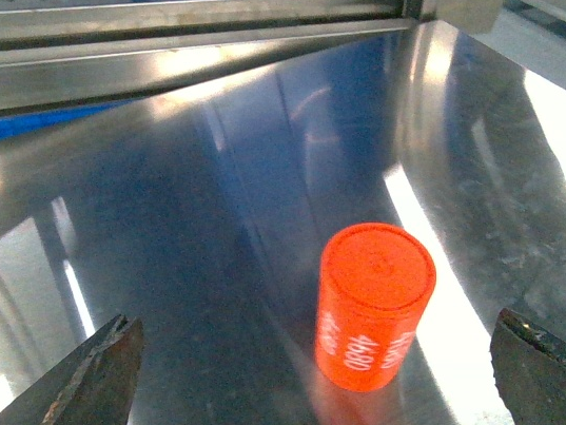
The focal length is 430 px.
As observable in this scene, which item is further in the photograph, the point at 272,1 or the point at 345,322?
the point at 272,1

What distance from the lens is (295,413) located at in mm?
213

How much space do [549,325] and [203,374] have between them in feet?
0.67

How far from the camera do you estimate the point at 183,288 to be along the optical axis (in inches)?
10.69

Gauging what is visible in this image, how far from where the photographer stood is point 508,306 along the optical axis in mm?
257

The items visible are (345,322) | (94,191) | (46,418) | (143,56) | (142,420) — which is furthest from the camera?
(143,56)

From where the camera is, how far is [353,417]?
212mm

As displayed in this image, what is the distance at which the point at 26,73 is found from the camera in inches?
15.29

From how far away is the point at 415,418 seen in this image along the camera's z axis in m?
0.21

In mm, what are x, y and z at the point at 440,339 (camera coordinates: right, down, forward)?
(91, 74, 242)

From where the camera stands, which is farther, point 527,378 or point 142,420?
point 142,420

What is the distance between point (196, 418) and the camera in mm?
213

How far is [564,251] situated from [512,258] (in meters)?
0.04

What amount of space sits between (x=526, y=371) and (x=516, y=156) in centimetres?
32.2

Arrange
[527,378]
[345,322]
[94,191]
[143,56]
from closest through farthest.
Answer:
[527,378] → [345,322] → [94,191] → [143,56]

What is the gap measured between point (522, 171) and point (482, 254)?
0.11 meters

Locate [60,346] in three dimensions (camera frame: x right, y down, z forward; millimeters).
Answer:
(-134, 80, 246)

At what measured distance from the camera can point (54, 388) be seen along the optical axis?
70 millimetres

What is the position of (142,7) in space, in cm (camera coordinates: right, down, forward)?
(-14.2, -20.8, 43.1)

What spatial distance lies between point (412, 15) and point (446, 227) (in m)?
0.35

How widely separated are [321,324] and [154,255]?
14.8 cm

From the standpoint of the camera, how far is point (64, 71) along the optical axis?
40.2cm

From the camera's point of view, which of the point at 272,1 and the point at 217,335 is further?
the point at 272,1
